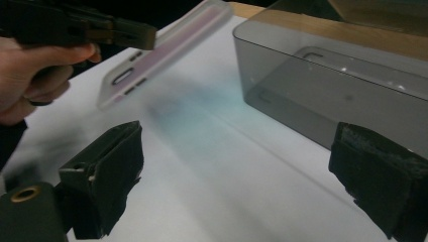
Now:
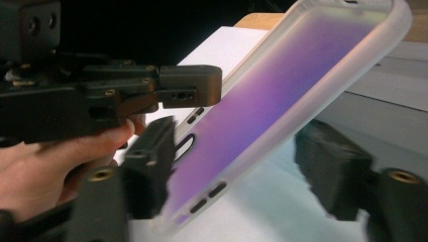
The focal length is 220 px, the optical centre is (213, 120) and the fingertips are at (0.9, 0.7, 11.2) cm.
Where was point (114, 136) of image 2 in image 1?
[79, 52]
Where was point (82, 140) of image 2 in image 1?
[56, 47]
